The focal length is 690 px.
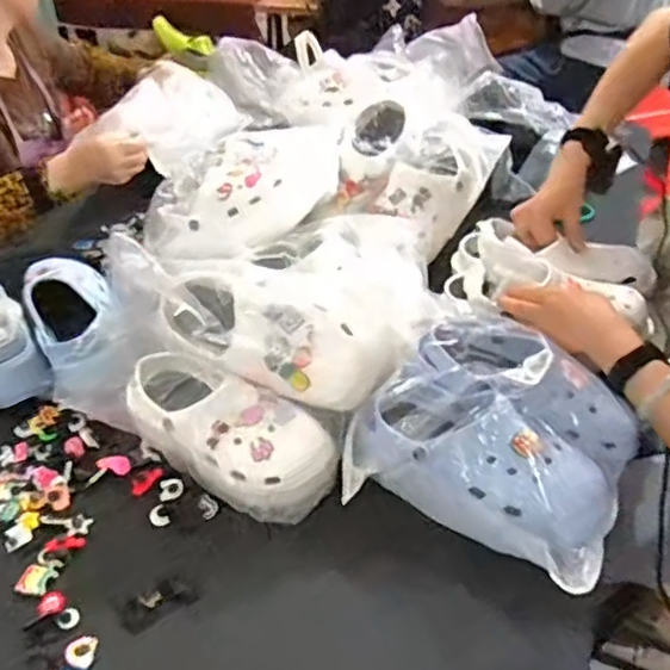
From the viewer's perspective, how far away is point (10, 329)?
0.822 meters

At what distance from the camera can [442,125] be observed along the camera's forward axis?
1045 mm

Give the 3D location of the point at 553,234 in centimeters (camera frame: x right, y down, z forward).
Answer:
(29.6, -13.6, 93.2)

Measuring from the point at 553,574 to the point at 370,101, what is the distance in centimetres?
76.8

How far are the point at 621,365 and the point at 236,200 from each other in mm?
525

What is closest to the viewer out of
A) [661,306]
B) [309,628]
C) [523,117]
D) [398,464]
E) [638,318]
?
[309,628]

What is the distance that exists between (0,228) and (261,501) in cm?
63.0

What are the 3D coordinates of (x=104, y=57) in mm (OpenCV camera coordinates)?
(-474, -570, 1416)

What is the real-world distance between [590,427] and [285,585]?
13.74 inches

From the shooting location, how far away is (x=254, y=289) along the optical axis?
2.450 ft

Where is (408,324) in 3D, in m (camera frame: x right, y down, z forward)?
(0.087, -0.012, 0.817)

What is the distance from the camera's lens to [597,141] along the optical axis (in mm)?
934

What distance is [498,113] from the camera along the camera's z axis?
1.142 metres

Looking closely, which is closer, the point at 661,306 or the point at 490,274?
the point at 490,274

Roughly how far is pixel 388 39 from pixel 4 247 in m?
0.885

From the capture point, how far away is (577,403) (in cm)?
72.2

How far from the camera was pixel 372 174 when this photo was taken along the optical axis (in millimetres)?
1021

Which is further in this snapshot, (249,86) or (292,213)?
(249,86)

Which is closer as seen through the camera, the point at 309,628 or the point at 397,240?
the point at 309,628

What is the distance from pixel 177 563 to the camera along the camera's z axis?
69.6 centimetres

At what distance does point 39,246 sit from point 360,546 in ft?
2.342

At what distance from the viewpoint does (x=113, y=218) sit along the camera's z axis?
115.4 centimetres

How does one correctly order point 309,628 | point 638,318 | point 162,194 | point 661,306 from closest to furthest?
point 309,628 < point 638,318 < point 162,194 < point 661,306
